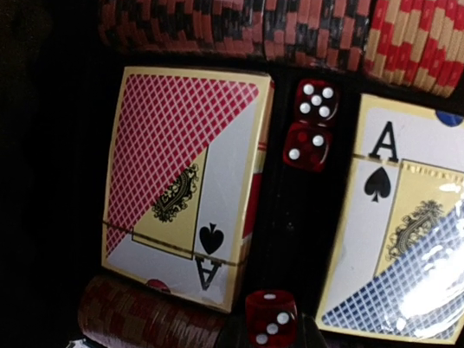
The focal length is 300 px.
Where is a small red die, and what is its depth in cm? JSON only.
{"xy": [308, 143], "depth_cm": 10.5}
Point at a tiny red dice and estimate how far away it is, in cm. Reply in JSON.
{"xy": [271, 316], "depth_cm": 8.4}
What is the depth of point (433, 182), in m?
0.092
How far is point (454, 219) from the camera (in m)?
0.092
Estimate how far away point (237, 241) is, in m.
0.105
